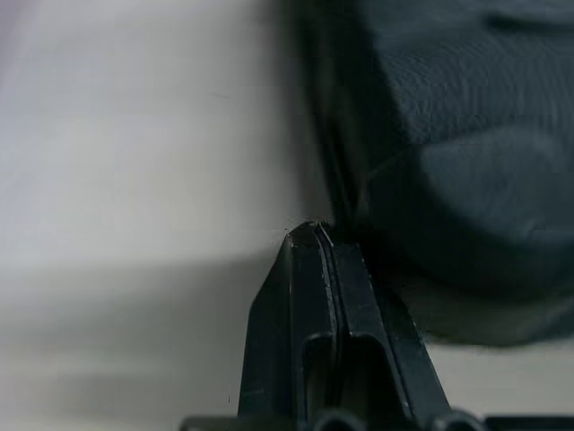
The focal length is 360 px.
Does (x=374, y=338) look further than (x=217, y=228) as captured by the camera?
No

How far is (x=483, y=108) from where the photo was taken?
0.211 feet

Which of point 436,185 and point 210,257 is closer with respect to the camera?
point 436,185

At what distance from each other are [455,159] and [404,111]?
1.3 centimetres

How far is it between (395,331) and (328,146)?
56mm

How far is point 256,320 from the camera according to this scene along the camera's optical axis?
6.4 centimetres

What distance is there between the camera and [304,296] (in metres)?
0.062

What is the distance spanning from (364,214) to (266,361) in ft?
0.113

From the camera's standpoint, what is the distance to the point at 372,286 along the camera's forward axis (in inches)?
2.59

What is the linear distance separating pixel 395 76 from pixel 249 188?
6.4 cm

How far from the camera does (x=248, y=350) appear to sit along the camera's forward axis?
2.33 inches

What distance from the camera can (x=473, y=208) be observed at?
0.190 feet

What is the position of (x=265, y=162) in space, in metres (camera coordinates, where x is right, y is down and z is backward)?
(-0.007, -0.019, -0.124)

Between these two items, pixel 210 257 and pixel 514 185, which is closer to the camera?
pixel 514 185

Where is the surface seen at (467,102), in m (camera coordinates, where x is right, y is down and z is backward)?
(0.033, -0.021, -0.065)

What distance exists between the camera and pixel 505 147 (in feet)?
0.202

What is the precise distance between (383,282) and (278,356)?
25 mm

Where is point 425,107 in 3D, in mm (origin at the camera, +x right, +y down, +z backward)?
(25, -20, -64)

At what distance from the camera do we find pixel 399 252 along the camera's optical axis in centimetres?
6.8

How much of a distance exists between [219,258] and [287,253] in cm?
4.1

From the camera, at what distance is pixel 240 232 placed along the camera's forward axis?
0.367ft
